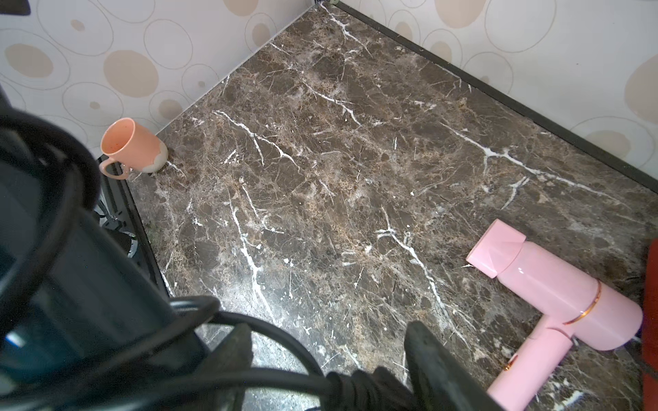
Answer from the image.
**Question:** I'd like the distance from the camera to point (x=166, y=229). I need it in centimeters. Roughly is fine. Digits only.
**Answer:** 50

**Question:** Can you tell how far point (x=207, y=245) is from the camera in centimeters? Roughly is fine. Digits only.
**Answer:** 47

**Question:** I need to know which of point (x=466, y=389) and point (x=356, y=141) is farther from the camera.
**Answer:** point (x=356, y=141)

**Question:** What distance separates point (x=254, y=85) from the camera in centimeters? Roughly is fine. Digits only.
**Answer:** 60

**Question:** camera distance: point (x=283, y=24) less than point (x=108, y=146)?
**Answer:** no

